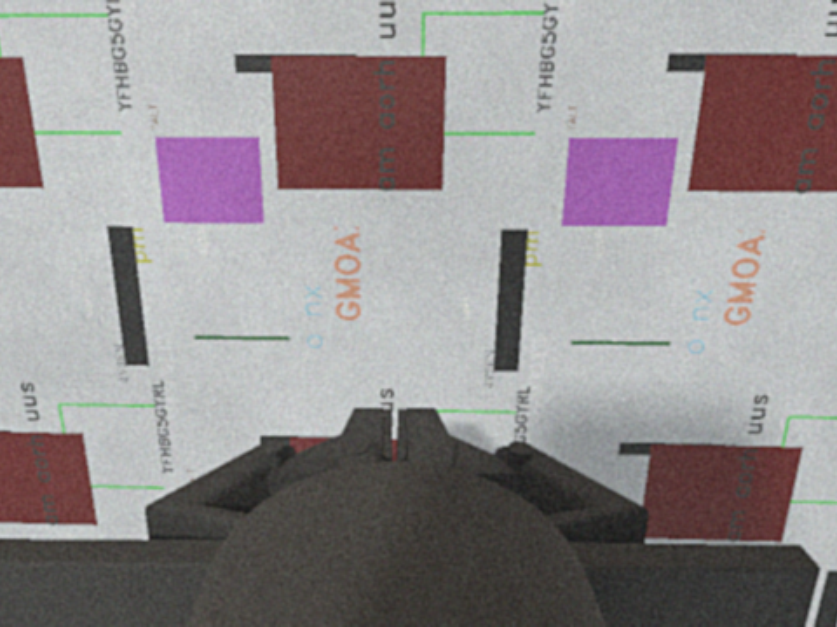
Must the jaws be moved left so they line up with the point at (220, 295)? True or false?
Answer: True.
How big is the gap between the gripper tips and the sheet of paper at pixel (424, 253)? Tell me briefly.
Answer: roughly 2.0 inches
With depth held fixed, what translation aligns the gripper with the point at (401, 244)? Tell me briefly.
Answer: About 0.1 inches right and 1.4 inches up.
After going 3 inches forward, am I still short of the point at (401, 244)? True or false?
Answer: False.
